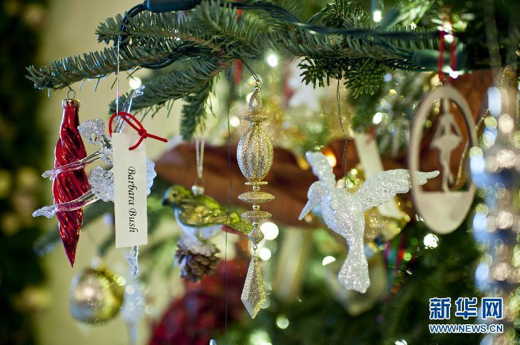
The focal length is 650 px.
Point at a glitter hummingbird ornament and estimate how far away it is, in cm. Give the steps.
Pixel: (353, 211)
Edge pixels: (344, 286), (367, 179)
Size in the image = √((367 - 344)² + (286 - 179)²) = 109 px
True size ≈ 7.8 cm
Depth = focal length · true size / size in the image = 650 · 7.8 / 109 = 46.5 cm
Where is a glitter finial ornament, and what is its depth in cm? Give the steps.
Pixel: (255, 175)
Edge pixels: (253, 317), (257, 85)
Size in the image = √((257 - 253)² + (317 - 85)²) = 232 px
True size ≈ 16.0 cm
Depth = focal length · true size / size in the image = 650 · 16.0 / 232 = 44.8 cm
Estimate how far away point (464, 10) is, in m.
0.443
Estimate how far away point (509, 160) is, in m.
0.436
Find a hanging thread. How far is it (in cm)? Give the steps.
Pixel: (344, 133)
Edge pixels: (338, 79), (346, 186)
Size in the image = √((346 - 338)² + (186 - 79)²) = 107 px
True size ≈ 7.2 cm
Depth = focal length · true size / size in the image = 650 · 7.2 / 107 = 43.7 cm
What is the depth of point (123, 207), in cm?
44.9
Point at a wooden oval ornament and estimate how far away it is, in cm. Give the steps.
Pixel: (444, 141)
Edge pixels: (441, 233), (442, 86)
Size in the image = √((442 - 441)² + (233 - 86)²) = 147 px
True size ≈ 9.5 cm
Depth = focal length · true size / size in the image = 650 · 9.5 / 147 = 42.0 cm
